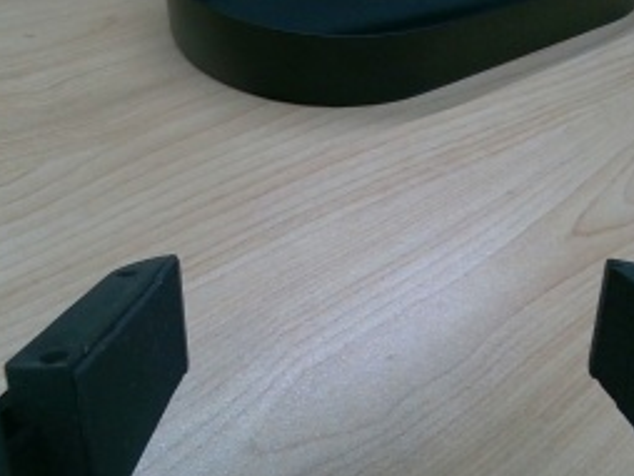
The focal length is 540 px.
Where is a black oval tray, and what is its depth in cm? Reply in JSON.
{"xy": [308, 48], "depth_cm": 20.5}
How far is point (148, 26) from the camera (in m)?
0.259
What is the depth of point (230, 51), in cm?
21.6
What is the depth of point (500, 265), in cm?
17.3
